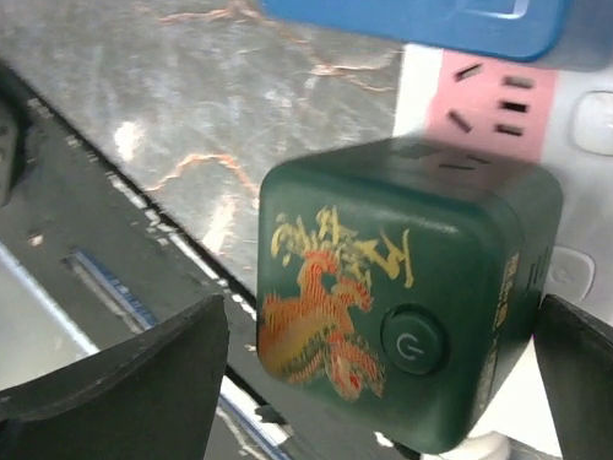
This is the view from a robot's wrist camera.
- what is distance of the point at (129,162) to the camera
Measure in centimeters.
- 28.9 centimeters.
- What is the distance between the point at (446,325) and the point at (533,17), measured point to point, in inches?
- 2.2 inches.
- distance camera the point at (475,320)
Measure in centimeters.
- 9.5 centimeters.
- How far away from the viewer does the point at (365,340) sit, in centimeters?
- 10.9 centimeters.
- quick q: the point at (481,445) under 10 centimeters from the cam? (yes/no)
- No.
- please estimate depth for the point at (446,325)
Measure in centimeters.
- 9.8 centimeters.
